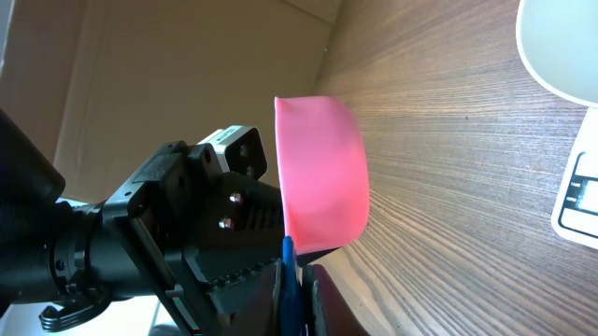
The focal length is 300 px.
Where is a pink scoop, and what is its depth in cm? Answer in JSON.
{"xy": [322, 164], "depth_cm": 11.1}
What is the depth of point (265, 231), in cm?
14.7
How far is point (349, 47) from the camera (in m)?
0.709
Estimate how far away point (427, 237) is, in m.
0.344
